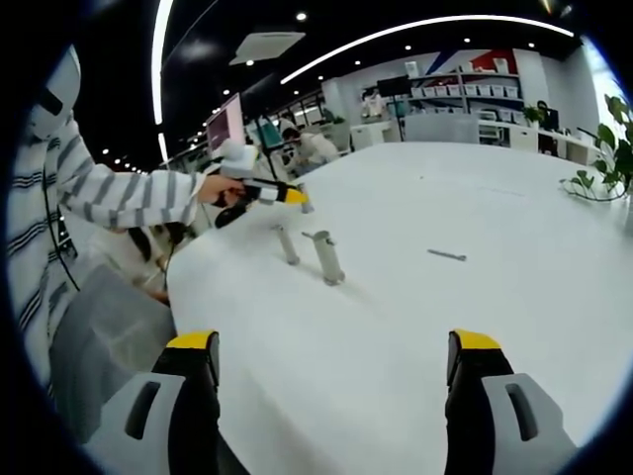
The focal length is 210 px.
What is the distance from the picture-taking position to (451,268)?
212 mm

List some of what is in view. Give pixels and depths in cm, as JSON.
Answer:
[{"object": "loose cotter pin", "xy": [445, 255], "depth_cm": 23.3}]

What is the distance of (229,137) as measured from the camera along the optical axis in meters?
0.73

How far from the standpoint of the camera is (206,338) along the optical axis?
85 millimetres

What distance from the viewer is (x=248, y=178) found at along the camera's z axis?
1.198 feet

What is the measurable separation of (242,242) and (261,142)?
1.69 metres

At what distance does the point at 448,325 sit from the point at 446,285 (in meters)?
0.05

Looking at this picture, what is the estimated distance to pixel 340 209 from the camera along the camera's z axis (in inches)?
16.96

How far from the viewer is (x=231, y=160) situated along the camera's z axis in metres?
0.34

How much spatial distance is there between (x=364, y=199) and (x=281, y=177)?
195.3cm

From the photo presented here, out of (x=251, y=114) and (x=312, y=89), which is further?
(x=312, y=89)

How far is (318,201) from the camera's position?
0.50m

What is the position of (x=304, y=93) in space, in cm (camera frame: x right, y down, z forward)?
(-62.8, -413.7, 478.5)

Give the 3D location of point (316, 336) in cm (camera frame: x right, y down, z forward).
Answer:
(-0.9, 9.3, 19.1)

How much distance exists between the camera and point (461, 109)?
3.18m

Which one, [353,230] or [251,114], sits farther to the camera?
[251,114]

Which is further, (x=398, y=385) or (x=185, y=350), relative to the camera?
(x=398, y=385)

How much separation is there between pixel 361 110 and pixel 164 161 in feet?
17.16
